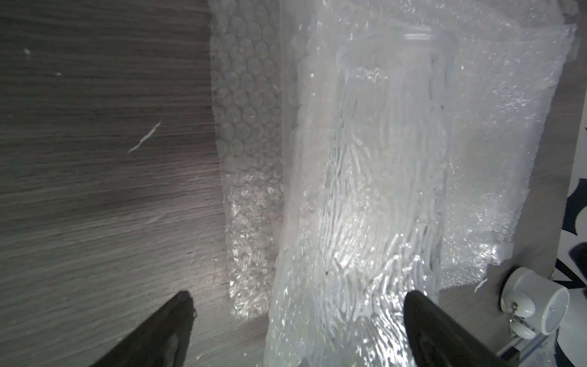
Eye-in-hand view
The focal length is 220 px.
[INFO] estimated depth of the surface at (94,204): 0.122 meters
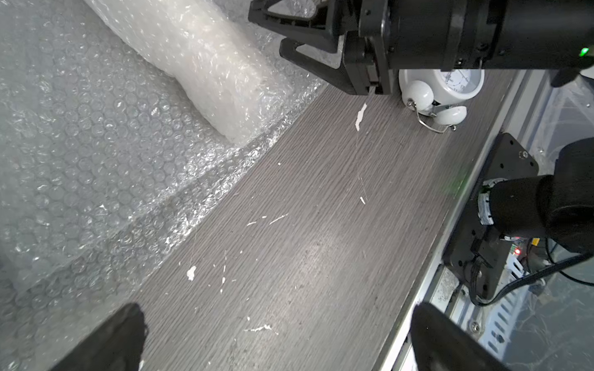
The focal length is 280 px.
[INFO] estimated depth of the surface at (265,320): 0.260 meters
